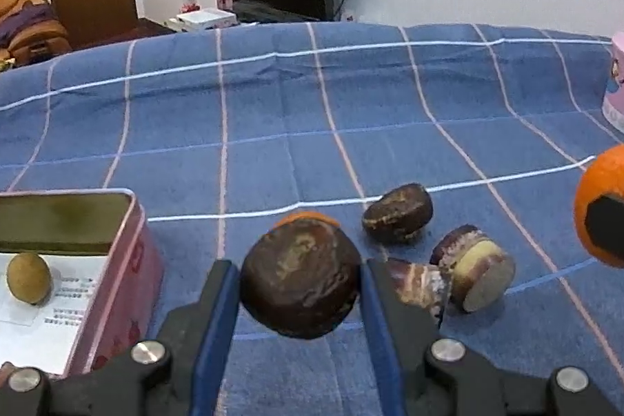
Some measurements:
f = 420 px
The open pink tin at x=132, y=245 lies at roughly 178 mm from the camera.
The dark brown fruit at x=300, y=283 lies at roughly 115 mm from the camera.
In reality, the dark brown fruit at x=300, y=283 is 36 mm wide.
